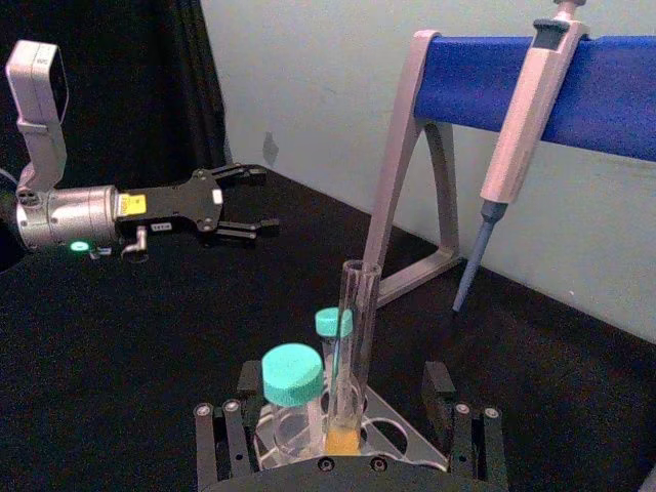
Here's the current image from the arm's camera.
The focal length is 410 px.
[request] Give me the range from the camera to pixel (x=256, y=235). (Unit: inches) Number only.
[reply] 15.0
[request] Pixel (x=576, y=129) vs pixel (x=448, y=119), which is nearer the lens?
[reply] pixel (x=576, y=129)
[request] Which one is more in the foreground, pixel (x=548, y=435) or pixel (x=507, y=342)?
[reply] pixel (x=548, y=435)
